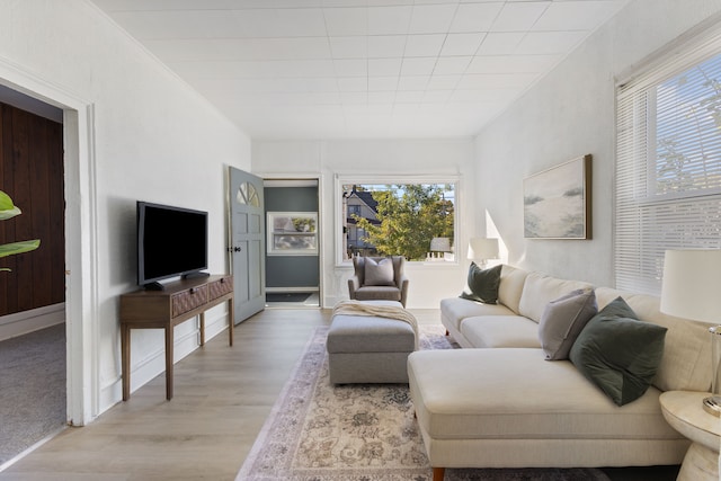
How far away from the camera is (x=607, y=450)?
1.57 meters

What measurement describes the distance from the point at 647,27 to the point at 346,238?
14.4 ft

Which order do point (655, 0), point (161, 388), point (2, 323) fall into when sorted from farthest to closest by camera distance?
point (2, 323), point (161, 388), point (655, 0)

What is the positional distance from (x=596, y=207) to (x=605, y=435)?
172cm

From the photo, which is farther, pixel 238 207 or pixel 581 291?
pixel 238 207

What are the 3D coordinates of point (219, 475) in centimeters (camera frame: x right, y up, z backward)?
(-71, -118, -176)

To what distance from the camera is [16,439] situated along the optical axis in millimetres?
2070

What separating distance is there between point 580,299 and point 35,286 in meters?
5.91

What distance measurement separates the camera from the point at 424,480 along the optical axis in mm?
1710

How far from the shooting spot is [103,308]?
243cm

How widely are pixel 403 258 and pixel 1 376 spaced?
443 centimetres

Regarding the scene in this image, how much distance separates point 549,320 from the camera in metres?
2.14

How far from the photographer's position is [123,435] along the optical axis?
2.14m

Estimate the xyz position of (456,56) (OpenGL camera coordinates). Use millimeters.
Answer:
(828, 1579, -3012)

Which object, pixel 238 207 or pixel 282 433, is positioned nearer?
pixel 282 433

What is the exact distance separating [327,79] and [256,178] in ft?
7.73

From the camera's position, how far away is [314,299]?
6.64 m

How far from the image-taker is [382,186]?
18.9 feet

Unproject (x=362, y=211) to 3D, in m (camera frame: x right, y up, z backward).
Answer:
(0.03, 0.49, -5.86)

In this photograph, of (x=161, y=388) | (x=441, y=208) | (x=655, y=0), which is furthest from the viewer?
(x=441, y=208)

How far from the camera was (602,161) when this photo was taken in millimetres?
2600

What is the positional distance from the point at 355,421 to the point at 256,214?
12.3 feet

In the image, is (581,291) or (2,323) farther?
(2,323)
